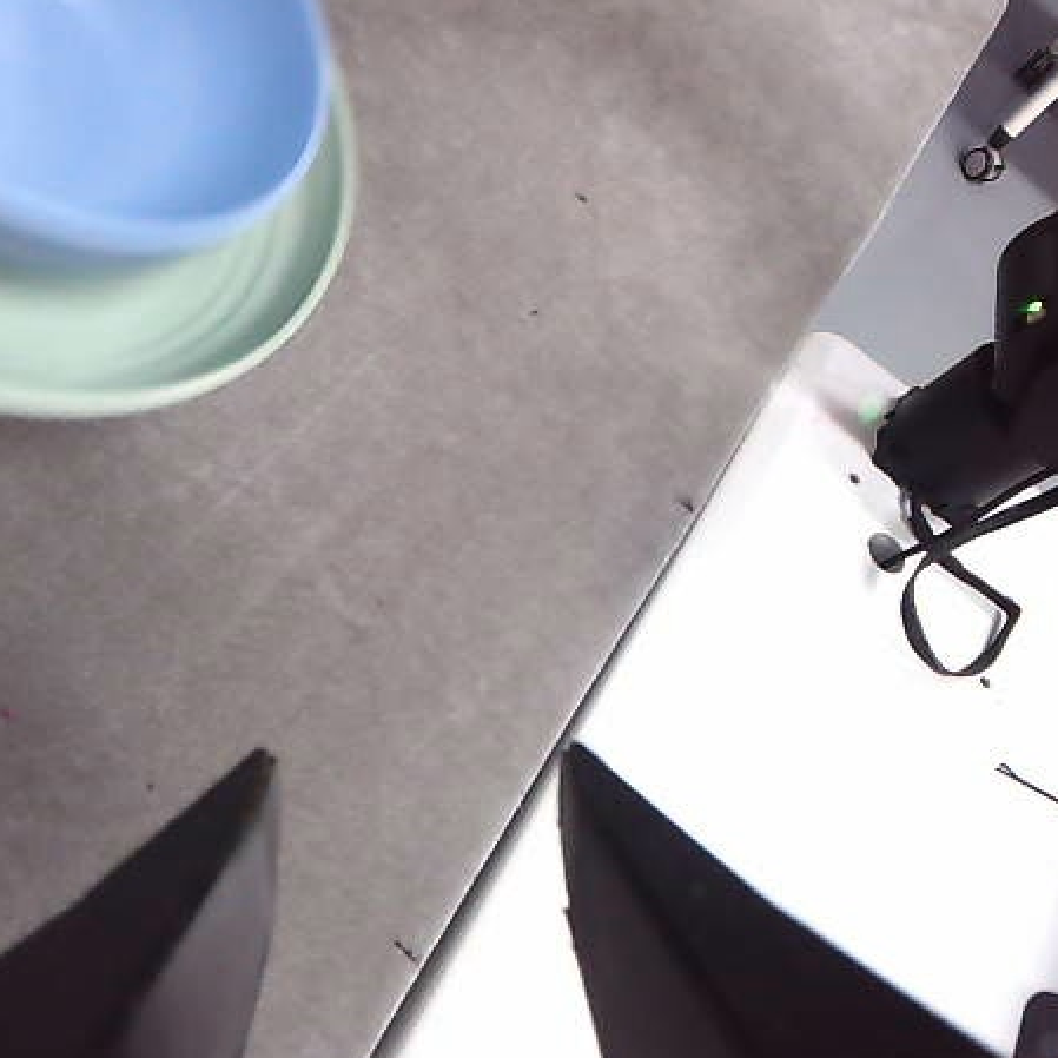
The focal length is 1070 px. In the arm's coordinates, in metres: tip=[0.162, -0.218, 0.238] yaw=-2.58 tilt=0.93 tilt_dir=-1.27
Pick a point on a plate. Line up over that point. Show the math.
Plate: at (8, 335)
Where the gripper would land: (178, 1001)
Error right in the image ≈ -0.077 m
Error up in the image ≈ 0.176 m
Image right, in the arm's axes = (cos(yaw), sin(yaw)) = (cos(-2.58), sin(-2.58)) = (-0.846, -0.533)
Image up, in the arm's axes = (-sin(yaw), cos(yaw)) = (0.533, -0.846)
Move = error right × image right + error up × image up = -0.077 × (-0.846, -0.533) + 0.176 × (0.533, -0.846) = (0.159, -0.108) m
Target = tip + move = (0.162, -0.218) + (0.159, -0.108) = (0.321, -0.326) m
Length of the move = √(0.159² + (-0.108)²) = 0.192 m
Lined up before the move (within 0.02 m)? 0.192 ≥ 0.02, so no
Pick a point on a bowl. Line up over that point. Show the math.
Bowl: at (31, 86)
Where the gripper would land: (178, 1001)
Error right in the image ≈ -0.084 m
Error up in the image ≈ 0.252 m
Image right, in the arm's axes = (cos(yaw), sin(yaw)) = (cos(-2.58), sin(-2.58)) = (-0.846, -0.533)
Image up, in the arm's axes = (-sin(yaw), cos(yaw)) = (0.533, -0.846)
Move = error right × image right + error up × image up = -0.084 × (-0.846, -0.533) + 0.252 × (0.533, -0.846) = (0.205, -0.168) m
Target = tip + move = (0.162, -0.218) + (0.205, -0.168) = (0.367, -0.386) m
Length of the move = √(0.205² + (-0.168)²) = 0.265 m
Lined up before the move (within 0.02 m)? 0.265 ≥ 0.02, so no
